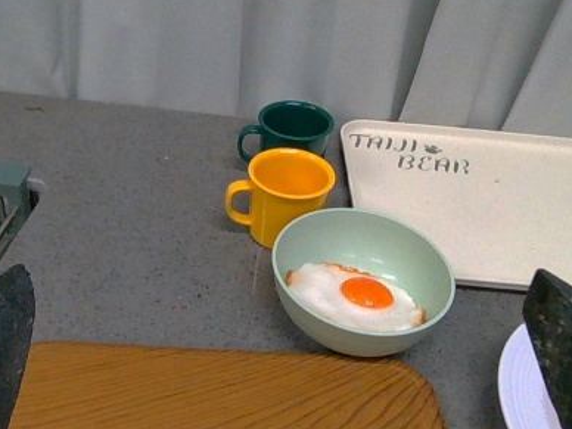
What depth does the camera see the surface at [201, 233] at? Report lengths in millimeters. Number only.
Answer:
544
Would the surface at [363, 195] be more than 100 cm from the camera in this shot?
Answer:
No
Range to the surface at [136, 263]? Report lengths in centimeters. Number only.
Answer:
50.2
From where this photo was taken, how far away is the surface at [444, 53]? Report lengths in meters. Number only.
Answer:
0.668
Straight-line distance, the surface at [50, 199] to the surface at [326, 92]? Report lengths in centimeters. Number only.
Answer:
34.4
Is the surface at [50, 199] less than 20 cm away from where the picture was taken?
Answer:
No
